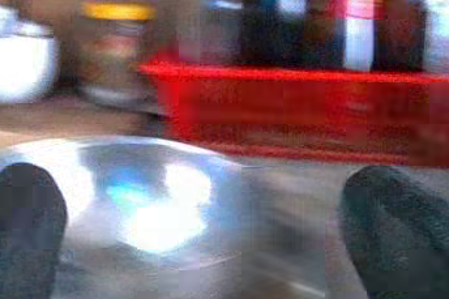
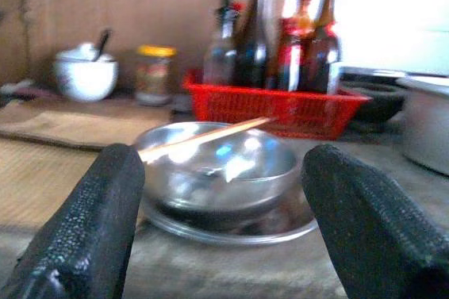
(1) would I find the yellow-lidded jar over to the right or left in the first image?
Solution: Left
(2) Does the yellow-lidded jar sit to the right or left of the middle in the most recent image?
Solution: Left
